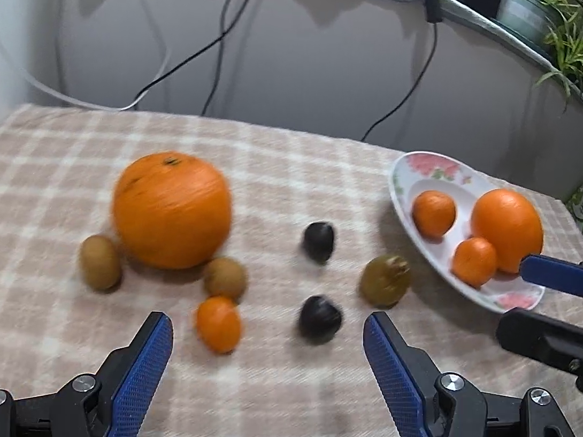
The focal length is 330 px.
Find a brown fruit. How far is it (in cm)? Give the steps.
Location: (225, 279)
Edge pixels: (203, 272), (247, 284)
Size in pixels = sqrt((247 - 203)^2 + (284 - 272)^2) = 46 px
True size ≈ 2.5 cm
Depth = focal length * true size / size in pixels = 330 * 2.5 / 46 = 17.9 cm
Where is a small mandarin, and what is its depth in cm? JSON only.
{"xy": [218, 323], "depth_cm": 16.0}
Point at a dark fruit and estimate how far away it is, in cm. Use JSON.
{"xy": [320, 319], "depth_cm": 17.4}
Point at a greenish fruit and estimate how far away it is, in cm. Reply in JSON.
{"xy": [384, 280], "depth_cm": 19.5}
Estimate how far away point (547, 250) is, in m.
0.30
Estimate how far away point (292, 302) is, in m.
0.20
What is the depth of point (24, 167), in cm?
21.7
